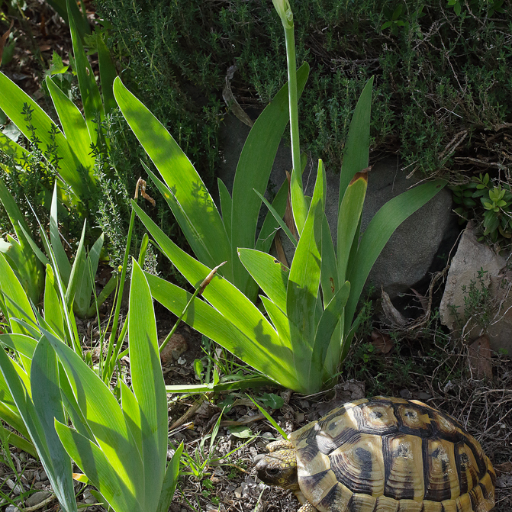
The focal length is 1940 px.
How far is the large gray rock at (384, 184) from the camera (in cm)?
172.4
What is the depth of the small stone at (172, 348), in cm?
166.6
